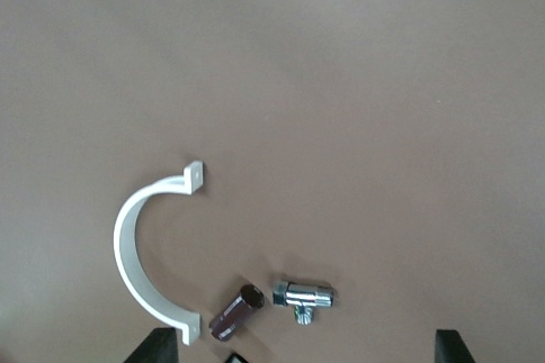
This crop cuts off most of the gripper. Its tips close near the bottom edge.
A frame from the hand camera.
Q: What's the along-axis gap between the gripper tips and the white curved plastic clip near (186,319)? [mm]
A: 296
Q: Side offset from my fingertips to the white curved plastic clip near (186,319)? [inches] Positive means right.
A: -5.9
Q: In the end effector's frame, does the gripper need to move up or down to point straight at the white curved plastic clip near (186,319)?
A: down
